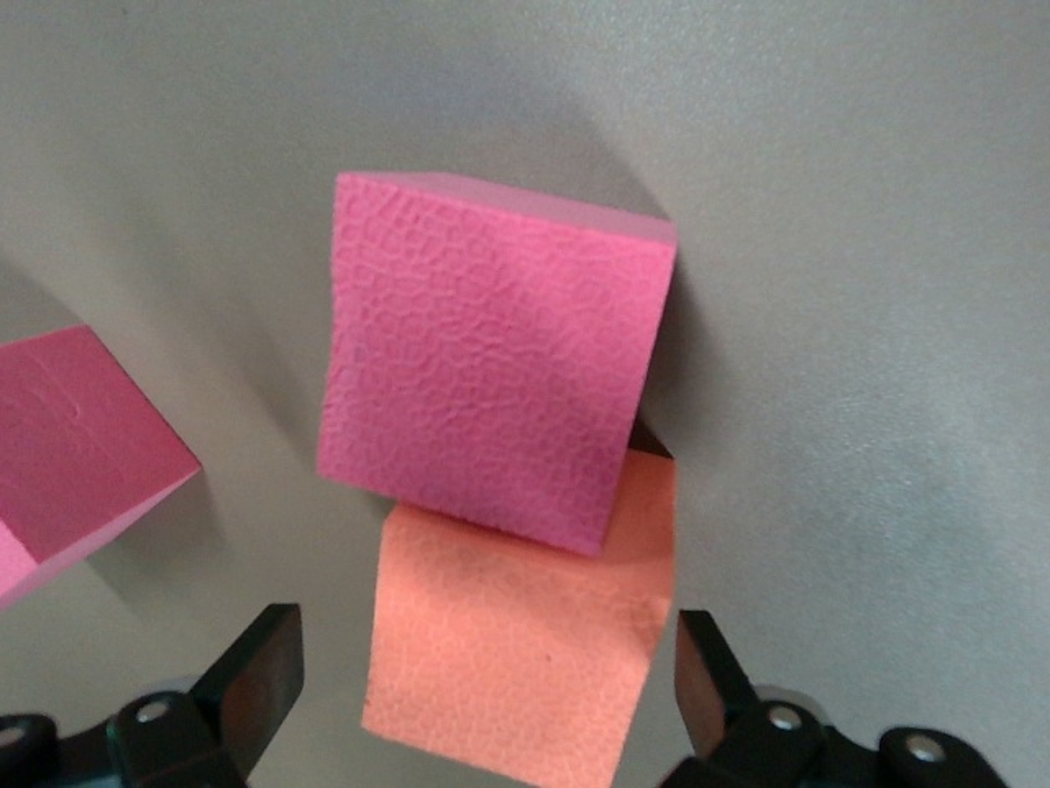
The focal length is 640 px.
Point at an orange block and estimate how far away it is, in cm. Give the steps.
Location: (515, 644)
Edge pixels: (377, 597), (661, 627)
Size in the image = √((661 - 377)² + (627 - 597)²) = 286 px
Physical size ≈ 5.9 cm
Depth = focal length × physical size / size in the image = 640 × 5.9 / 286 = 13.2 cm
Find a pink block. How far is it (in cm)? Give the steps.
Location: (497, 307)
Edge pixels: (334, 323), (641, 390)
Size in the image = √((641 - 334)² + (390 - 323)²) = 314 px
Physical size ≈ 5.7 cm
Depth = focal length × physical size / size in the image = 640 × 5.7 / 314 = 11.6 cm
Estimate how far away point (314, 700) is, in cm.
24.1
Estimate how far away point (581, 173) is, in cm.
15.6
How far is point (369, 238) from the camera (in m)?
0.110
